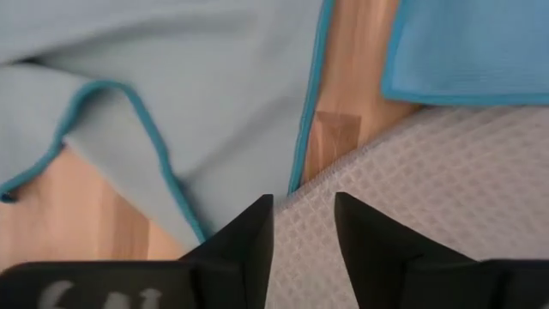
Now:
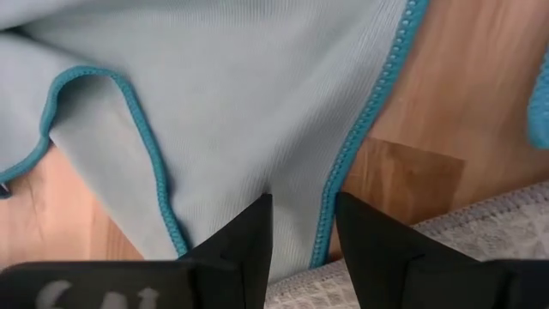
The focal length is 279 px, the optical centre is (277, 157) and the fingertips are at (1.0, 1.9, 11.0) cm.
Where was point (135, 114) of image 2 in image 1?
[140, 114]
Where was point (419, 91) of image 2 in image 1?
[334, 72]
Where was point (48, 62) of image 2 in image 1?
[64, 81]
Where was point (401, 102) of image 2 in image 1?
[327, 82]
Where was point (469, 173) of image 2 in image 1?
[364, 123]
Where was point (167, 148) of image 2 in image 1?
[168, 138]
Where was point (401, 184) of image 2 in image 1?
[328, 137]
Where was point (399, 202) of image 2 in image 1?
[328, 149]
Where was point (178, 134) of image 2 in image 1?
[173, 126]
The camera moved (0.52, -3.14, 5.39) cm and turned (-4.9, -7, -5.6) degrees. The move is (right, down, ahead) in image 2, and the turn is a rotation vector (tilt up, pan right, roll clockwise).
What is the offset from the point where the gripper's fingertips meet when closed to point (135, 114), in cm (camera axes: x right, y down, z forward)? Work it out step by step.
Match in image 1: (140, 114)
Lens distortion: small
Without the rotation = (140, 114) rotated by (4.9, 7, 5.6) degrees = (184, 81)
Parallax in x = 184 - 135 = 49 px
Pixels from centre = 184 - 277 = -93 px
Depth = (focal length * move right - pixels from centre * move ahead) / parallax = (279 * 0.52 - (-93) * 5.39) / 49 = (145.08 - (-501.27)) / 49 = 646.35 / 49 = 13.2 cm
Right of the camera = (x - centre x) * depth / focal length = (135 - 277) * 13.2 / 279 = -6.7 cm
Down from the camera = (y - centre y) * depth / focal length = (114 - 157) * 13.2 / 279 = -2.0 cm
Offset = (right, down, depth) - fingertips = (-6.7, -2.0, 13.2) - (1.0, 1.9, 11.0) = (-7.7, -3.9, 2.2) cm
Between the fingers? no
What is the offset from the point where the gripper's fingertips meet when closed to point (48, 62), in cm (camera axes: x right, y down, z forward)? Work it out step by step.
Match in image 1: (64, 81)
Lens distortion: small
Without the rotation = (64, 81) rotated by (4.9, 7, 5.6) degrees = (117, 44)
Parallax in x = 117 - 48 = 69 px
Pixels from centre = 117 - 277 = -160 px
Depth = (focal length * move right - pixels from centre * move ahead) / parallax = (279 * 0.52 - (-160) * 5.39) / 69 = (145.08 - (-862.4)) / 69 = 1007.48 / 69 = 14.6 cm
Right of the camera: about -12.2 cm
Down from the camera: about -5.1 cm
Offset = (right, down, depth) - fingertips = (-12.2, -5.1, 14.6) - (1.0, 1.9, 11.0) = (-13.2, -7.0, 3.6) cm
Between the fingers? no
